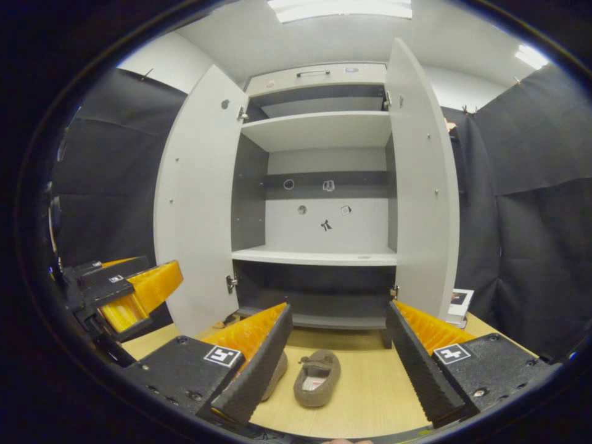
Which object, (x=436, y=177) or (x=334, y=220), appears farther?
(x=334, y=220)

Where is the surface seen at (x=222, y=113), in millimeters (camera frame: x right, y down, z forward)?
(-232, -354, 464)

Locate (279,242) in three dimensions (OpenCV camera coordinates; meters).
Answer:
(-0.073, 0.097, 0.823)

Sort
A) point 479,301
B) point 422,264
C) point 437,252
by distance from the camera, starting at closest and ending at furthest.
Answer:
point 437,252
point 422,264
point 479,301

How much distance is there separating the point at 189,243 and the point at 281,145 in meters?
0.56

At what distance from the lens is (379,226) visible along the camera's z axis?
2.276 feet

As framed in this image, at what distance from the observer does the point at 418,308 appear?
0.768 feet

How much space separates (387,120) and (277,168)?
50.3cm

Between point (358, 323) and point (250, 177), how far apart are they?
25.03 inches

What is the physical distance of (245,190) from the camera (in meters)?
0.67

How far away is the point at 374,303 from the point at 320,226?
38.7 cm

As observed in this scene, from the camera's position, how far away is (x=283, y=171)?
0.82m

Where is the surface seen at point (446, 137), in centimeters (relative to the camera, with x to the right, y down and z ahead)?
(18.0, -12.6, 17.1)

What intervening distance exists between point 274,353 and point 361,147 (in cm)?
80.7

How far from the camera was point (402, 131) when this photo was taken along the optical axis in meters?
0.34

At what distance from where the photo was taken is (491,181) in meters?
0.70

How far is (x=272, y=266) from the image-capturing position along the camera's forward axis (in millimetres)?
775

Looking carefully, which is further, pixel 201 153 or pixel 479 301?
pixel 479 301

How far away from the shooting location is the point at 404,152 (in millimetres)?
352

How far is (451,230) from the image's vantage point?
16.5 centimetres

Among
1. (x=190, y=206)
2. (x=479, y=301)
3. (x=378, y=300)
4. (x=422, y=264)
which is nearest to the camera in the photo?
(x=422, y=264)

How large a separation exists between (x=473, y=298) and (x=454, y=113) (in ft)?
4.63
